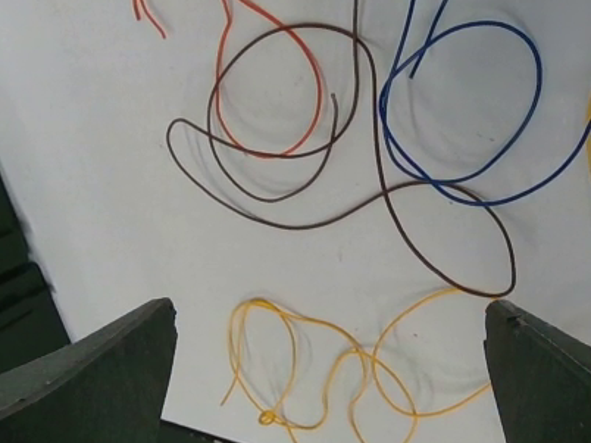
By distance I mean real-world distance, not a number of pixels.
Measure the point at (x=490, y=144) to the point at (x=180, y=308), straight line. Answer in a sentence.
Going straight from the point at (x=490, y=144) to the point at (x=180, y=308) covers 27.3 cm.
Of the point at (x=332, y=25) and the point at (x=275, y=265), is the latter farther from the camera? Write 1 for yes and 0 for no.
1
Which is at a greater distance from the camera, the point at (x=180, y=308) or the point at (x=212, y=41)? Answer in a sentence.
Given the point at (x=180, y=308) and the point at (x=212, y=41), the farther one from the lens is the point at (x=180, y=308).
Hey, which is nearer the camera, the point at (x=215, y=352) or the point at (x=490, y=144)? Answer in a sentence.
The point at (x=215, y=352) and the point at (x=490, y=144) differ in depth, and the closer of them is the point at (x=490, y=144).
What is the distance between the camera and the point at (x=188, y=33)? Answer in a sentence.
The point at (x=188, y=33) has a depth from the camera of 33.0 cm.
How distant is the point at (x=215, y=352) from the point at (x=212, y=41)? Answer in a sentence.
A straight line from the point at (x=212, y=41) to the point at (x=215, y=352) would be 23.1 cm long.
